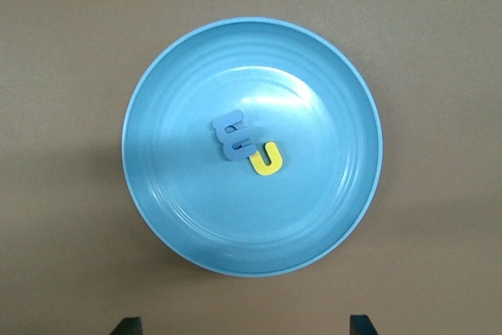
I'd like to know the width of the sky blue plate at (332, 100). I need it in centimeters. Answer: 20cm
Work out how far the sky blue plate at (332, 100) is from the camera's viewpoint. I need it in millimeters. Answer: 274mm
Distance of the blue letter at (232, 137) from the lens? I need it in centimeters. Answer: 27cm
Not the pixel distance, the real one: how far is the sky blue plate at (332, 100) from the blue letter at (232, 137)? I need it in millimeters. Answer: 83mm
